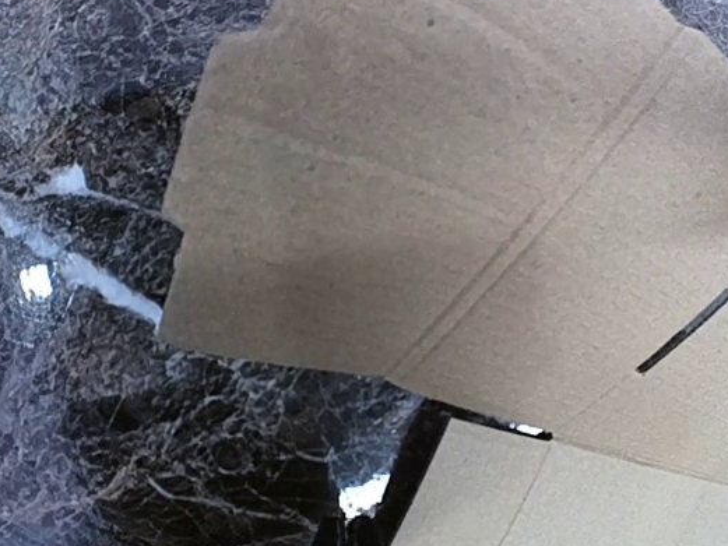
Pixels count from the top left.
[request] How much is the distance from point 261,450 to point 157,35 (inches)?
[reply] Approximately 3.7 inches
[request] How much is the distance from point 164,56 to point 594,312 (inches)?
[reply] Approximately 4.6 inches
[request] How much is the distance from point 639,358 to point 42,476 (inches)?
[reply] Approximately 6.2 inches
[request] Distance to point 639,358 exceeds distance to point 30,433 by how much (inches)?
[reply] Approximately 1.5 inches
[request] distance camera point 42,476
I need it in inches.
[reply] Approximately 3.3 inches
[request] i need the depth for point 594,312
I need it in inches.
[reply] Approximately 4.4 inches
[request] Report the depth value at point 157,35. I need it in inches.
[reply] Approximately 3.5 inches
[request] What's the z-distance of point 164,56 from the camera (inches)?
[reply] Approximately 3.6 inches
